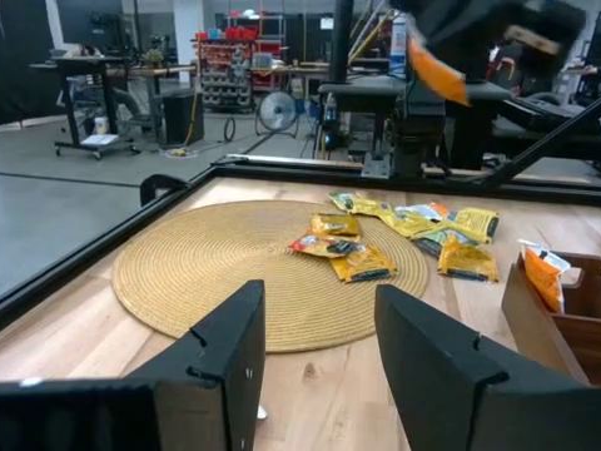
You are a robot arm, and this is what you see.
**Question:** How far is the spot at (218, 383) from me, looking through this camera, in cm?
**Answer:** 5.8

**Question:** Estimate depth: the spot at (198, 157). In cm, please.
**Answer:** 308.7

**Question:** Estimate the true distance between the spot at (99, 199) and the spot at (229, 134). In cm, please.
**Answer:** 148.2

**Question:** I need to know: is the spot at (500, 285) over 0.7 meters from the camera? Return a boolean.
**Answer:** False

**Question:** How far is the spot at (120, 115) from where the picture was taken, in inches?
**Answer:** 148.0

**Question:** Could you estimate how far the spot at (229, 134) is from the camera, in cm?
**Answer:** 358.6

